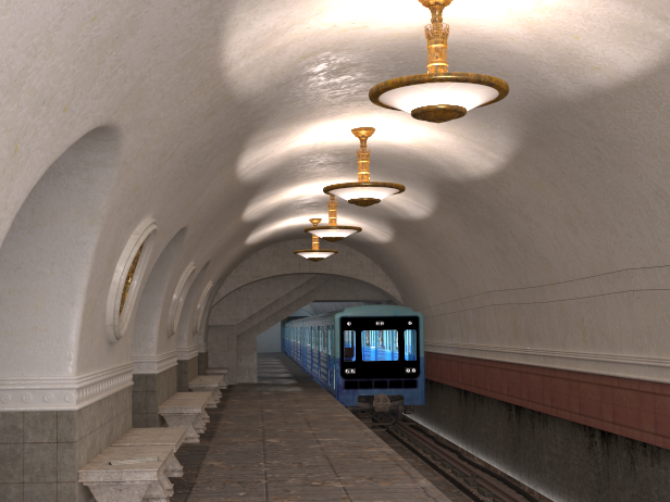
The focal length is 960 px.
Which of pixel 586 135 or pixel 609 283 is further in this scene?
pixel 609 283

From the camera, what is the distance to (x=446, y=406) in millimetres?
21945

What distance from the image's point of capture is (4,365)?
23.9 ft

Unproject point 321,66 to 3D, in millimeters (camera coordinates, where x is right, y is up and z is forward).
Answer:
(-122, 1632, 8588)

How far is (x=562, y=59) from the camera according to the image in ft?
26.4

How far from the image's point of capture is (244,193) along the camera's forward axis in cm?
1394

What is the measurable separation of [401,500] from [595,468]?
453 cm

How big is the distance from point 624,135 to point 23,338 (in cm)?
544

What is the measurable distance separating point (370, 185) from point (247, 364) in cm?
1762

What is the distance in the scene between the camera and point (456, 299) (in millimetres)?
19542

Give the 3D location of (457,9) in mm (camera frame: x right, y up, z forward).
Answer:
(935, 1851, 7463)

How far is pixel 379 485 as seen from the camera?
9.61 meters

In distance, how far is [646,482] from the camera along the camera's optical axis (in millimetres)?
10730

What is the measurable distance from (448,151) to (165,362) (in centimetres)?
546

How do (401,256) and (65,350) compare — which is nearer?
(65,350)

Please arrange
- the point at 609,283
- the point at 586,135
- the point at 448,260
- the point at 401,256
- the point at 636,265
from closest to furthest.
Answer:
the point at 586,135
the point at 636,265
the point at 609,283
the point at 448,260
the point at 401,256

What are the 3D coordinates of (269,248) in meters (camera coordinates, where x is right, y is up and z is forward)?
(-1.78, 0.07, 26.08)

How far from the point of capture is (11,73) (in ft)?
12.9

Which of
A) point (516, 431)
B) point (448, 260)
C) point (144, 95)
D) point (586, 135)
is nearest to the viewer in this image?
point (144, 95)

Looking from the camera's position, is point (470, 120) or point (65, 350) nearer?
point (65, 350)

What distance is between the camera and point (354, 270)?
2622cm

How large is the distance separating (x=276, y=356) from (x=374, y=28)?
153 feet

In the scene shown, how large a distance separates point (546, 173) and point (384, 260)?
13754 millimetres
